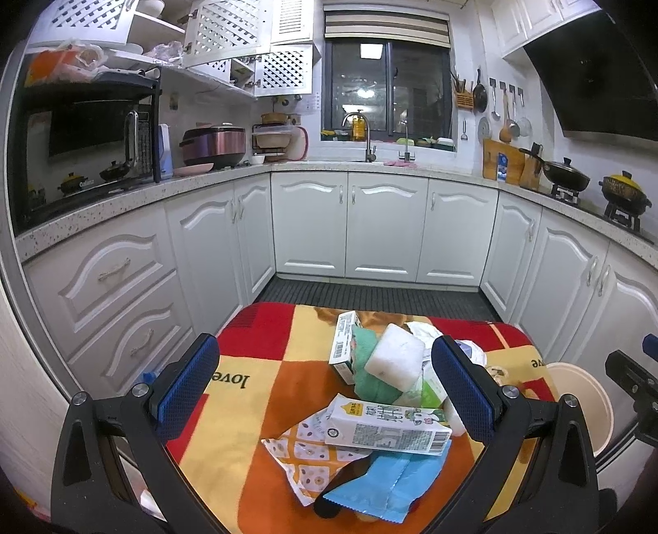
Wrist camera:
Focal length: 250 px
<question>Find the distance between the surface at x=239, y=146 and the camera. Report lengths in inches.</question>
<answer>43.5 inches from the camera.</answer>
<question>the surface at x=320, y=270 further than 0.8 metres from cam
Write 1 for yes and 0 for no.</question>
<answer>1</answer>
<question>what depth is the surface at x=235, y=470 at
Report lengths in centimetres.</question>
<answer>19.3 centimetres.</answer>
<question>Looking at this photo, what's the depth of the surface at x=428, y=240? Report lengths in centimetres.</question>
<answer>About 142.9 centimetres from the camera.</answer>
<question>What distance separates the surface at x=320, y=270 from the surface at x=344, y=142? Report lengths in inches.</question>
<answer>I'd say 39.2 inches.</answer>
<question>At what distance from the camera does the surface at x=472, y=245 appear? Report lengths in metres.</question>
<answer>Somewhere near 1.387 metres.</answer>
